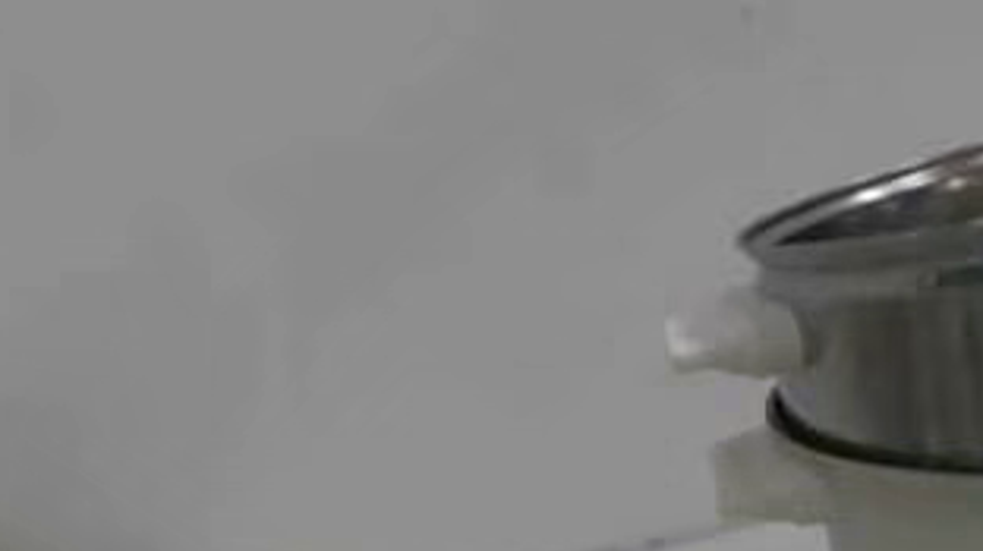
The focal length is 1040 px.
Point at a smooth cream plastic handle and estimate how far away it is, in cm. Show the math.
Position in the image: (738, 335)
Opposite edges: (669, 330), (801, 330)
Apparent size = 801 - 669 = 132 px
Physical size ≈ 4.8 cm
Distance from the camera = focal length · physical size / apparent size = 1040 · 4.8 / 132 = 37.8 cm
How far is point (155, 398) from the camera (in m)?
0.73
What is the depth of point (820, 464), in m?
0.36
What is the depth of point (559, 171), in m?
0.67
